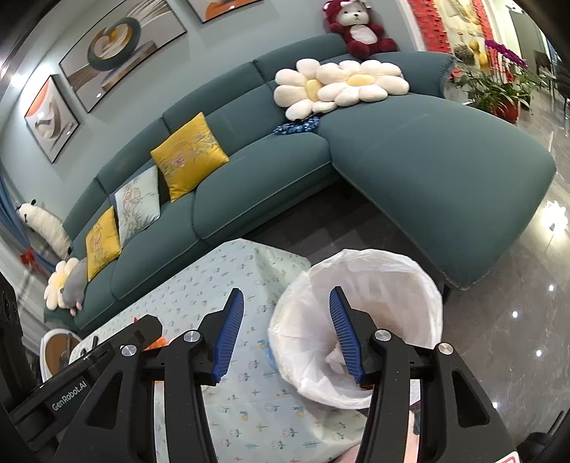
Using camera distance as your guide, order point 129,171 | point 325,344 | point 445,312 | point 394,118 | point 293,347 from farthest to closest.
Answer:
point 129,171 > point 394,118 > point 445,312 > point 325,344 > point 293,347

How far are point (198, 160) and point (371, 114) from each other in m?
0.911

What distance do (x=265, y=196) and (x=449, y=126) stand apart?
0.781 meters

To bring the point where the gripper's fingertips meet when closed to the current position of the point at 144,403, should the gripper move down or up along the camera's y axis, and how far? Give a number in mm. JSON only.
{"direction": "down", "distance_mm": 25}

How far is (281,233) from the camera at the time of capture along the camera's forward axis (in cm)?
119.7

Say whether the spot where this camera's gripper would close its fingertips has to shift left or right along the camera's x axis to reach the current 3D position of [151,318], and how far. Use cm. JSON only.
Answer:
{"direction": "left", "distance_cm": 10.2}

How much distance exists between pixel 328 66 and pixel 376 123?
0.696 meters

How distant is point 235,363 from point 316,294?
19.9 cm

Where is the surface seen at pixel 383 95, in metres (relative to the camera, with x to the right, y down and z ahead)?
(0.488, -0.724, 0.861)

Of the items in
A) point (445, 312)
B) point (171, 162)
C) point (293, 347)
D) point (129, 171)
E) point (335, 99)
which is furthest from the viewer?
point (129, 171)

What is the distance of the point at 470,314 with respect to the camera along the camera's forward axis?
1.748ft

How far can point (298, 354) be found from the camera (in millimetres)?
330

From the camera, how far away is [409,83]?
0.886 meters

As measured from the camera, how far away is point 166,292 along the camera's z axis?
0.572 m

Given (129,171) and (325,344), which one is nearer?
(325,344)

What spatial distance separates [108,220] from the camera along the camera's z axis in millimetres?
1204

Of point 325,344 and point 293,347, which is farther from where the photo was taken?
point 325,344

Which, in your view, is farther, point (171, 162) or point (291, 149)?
point (171, 162)

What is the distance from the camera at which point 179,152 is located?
3.628 feet

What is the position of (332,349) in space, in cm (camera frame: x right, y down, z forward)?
(10.2, 24.8, 44.5)

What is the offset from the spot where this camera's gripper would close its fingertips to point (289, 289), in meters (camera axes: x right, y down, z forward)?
(0.003, 0.048, 0.239)

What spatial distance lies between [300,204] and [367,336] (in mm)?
1229

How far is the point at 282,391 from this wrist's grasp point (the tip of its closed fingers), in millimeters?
247

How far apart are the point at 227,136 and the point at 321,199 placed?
0.687 metres

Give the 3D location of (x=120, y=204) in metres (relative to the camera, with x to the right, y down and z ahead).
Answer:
(-1.086, -0.225, 1.142)

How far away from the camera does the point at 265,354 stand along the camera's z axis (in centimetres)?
33.3

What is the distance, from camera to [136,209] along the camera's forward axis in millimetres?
1094
